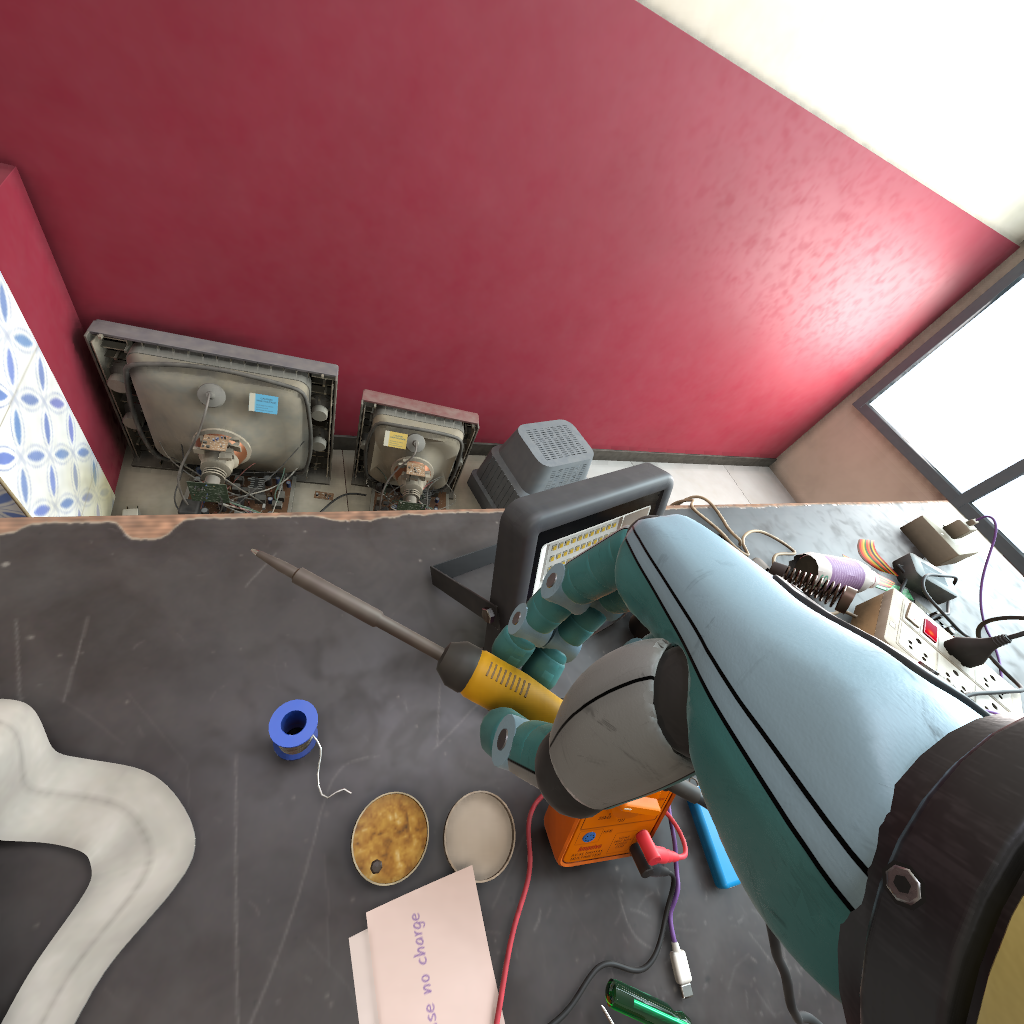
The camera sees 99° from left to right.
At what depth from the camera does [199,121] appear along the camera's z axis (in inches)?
29.10

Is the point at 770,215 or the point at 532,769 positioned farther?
the point at 770,215

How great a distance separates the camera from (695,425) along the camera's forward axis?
187.6 centimetres

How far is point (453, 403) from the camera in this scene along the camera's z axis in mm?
1400

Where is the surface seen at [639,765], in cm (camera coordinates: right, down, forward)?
(2.6, 5.3, 9.1)

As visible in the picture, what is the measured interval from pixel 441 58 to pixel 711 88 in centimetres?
55.9

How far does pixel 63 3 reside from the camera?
61.1cm

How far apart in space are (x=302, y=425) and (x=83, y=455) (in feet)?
1.405

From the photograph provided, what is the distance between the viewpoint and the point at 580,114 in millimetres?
877

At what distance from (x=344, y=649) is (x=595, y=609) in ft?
0.749

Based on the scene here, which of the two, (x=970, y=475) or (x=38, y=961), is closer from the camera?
(x=38, y=961)

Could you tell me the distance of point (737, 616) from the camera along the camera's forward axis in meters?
0.085

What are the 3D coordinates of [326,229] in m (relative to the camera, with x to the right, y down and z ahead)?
(-0.388, -0.591, 0.917)

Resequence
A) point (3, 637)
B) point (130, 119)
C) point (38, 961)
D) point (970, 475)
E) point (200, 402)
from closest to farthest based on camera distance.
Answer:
point (38, 961), point (3, 637), point (130, 119), point (200, 402), point (970, 475)

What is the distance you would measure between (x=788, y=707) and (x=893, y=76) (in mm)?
1598

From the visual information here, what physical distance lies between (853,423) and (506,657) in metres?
2.448

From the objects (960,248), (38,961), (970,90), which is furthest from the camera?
(960,248)

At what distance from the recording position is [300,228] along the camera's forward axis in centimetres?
90.3

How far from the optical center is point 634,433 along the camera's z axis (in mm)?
1801

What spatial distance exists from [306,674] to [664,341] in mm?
1460

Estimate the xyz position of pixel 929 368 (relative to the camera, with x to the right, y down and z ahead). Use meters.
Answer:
(1.671, -0.574, 1.754)

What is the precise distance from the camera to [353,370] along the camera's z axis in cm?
120.4

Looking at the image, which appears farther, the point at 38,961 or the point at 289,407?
the point at 289,407
